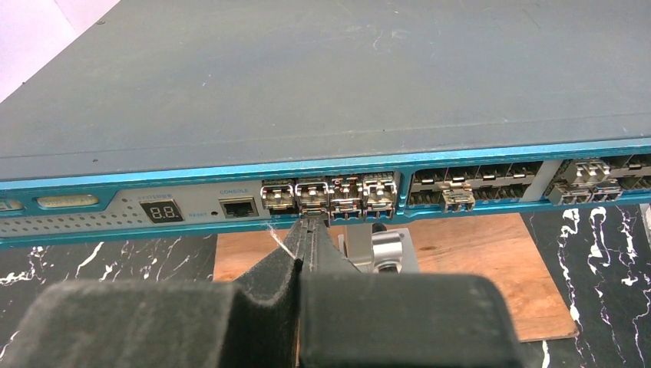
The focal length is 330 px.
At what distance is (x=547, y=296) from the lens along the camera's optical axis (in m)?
0.415

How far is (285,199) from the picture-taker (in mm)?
150

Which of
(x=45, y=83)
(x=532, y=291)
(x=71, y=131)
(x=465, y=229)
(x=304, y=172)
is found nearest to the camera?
(x=304, y=172)

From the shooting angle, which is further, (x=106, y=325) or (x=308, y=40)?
(x=308, y=40)

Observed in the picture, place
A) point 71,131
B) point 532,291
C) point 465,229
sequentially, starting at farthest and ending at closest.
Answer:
point 465,229
point 532,291
point 71,131

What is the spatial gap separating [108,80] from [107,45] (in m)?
0.053

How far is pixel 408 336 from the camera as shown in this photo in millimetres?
30

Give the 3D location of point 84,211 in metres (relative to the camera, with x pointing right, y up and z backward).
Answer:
(-0.113, -0.011, -0.155)

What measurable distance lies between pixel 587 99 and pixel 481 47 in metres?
0.068

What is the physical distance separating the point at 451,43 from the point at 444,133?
0.302 feet

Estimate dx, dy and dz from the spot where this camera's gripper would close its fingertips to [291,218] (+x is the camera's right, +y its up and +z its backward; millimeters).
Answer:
(-8, 3, -8)

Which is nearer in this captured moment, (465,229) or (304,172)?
(304,172)

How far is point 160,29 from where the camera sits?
24.6cm

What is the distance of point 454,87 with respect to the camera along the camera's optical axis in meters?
0.178

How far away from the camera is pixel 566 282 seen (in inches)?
17.20

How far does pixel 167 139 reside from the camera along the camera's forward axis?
159 millimetres

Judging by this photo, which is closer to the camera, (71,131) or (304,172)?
(304,172)

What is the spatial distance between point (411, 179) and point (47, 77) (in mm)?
228

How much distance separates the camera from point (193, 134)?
0.162 metres

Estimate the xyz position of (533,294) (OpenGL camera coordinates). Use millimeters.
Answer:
(262, -135, -416)

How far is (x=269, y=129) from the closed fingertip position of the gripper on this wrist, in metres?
0.051

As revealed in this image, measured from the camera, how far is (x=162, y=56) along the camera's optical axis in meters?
0.218

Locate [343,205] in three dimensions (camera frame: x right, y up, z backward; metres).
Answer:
(0.008, -0.008, -0.151)

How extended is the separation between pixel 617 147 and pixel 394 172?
0.097 m

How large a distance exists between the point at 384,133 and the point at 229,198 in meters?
0.078

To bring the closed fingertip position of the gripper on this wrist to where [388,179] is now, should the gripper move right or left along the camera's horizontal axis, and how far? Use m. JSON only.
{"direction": "right", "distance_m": 0.036}

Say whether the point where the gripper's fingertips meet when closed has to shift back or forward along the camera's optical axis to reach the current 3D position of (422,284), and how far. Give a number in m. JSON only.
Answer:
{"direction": "back", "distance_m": 0.116}
